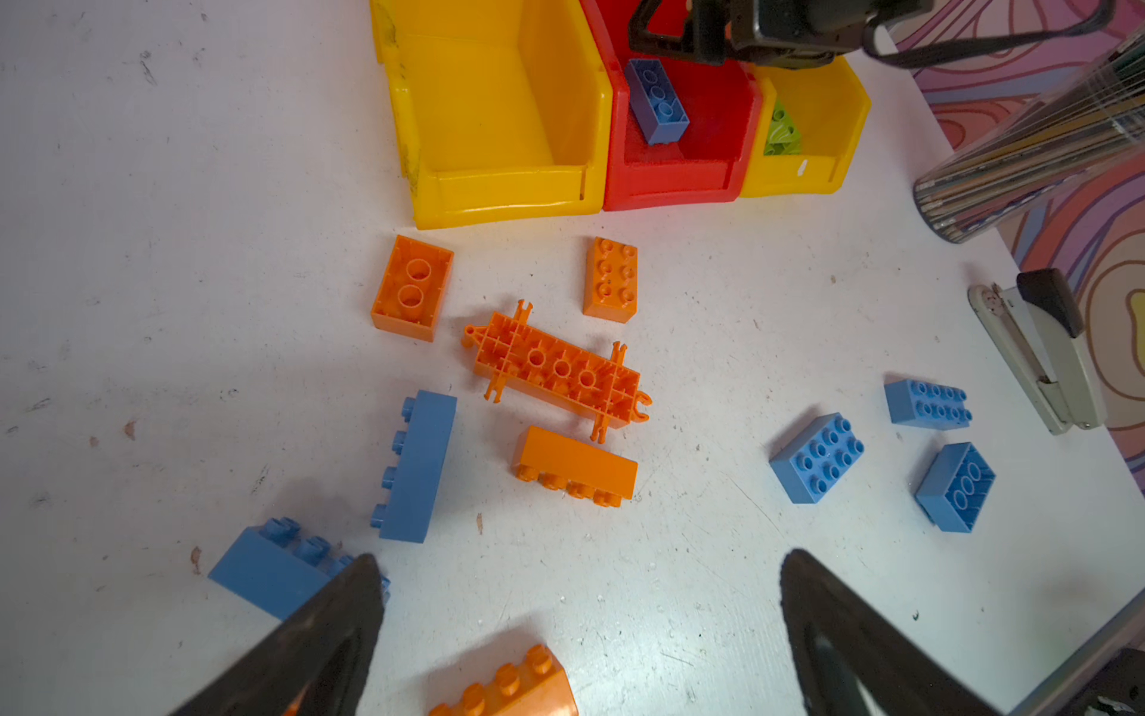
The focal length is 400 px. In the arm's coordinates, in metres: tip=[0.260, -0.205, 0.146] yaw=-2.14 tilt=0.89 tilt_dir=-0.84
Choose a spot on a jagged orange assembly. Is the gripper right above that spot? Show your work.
Jagged orange assembly: at (559, 368)
Where the gripper would land: (490, 550)
Error right in the image ≈ 0.031 m
Error up in the image ≈ 0.094 m
Image right, in the arm's axes = (cos(yaw), sin(yaw)) = (cos(-2.14), sin(-2.14)) = (-0.539, -0.842)
Image up, in the arm's axes = (-sin(yaw), cos(yaw)) = (0.842, -0.539)
Move = error right × image right + error up × image up = 0.031 × (-0.539, -0.842) + 0.094 × (0.842, -0.539) = (0.062, -0.077) m
Goal = tip + move = (0.260, -0.205) + (0.062, -0.077) = (0.322, -0.282) m
Length of the move = √(0.062² + (-0.077)²) = 0.099 m
Lined up (within 0.02 m)? 0.099 ≥ 0.02, so no
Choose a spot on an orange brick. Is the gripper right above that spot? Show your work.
Orange brick: at (514, 681)
Where the gripper would land: (490, 550)
Error right in the image ≈ 0.010 m
Error up in the image ≈ -0.049 m
Image right, in the arm's axes = (cos(yaw), sin(yaw)) = (cos(-2.14), sin(-2.14)) = (-0.539, -0.842)
Image up, in the arm's axes = (-sin(yaw), cos(yaw)) = (0.842, -0.539)
Move = error right × image right + error up × image up = 0.010 × (-0.539, -0.842) + (-0.049) × (0.842, -0.539) = (-0.047, 0.018) m
Goal = tip + move = (0.260, -0.205) + (-0.047, 0.018) = (0.213, -0.187) m
Length of the move = √((-0.047)² + 0.018²) = 0.050 m
Lined up (within 0.02 m)? 0.050 ≥ 0.02, so no
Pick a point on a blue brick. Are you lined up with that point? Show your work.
Blue brick: at (266, 565)
Where the gripper would land: (490, 550)
Error right in the image ≈ -0.093 m
Error up in the image ≈ -0.001 m
Image right, in the arm's axes = (cos(yaw), sin(yaw)) = (cos(-2.14), sin(-2.14)) = (-0.539, -0.842)
Image up, in the arm's axes = (-sin(yaw), cos(yaw)) = (0.842, -0.539)
Move = error right × image right + error up × image up = -0.093 × (-0.539, -0.842) + (-0.001) × (0.842, -0.539) = (0.049, 0.079) m
Goal = tip + move = (0.260, -0.205) + (0.049, 0.079) = (0.309, -0.126) m
Length of the move = √(0.049² + 0.079²) = 0.093 m
Lined up (within 0.02 m)? 0.093 ≥ 0.02, so no
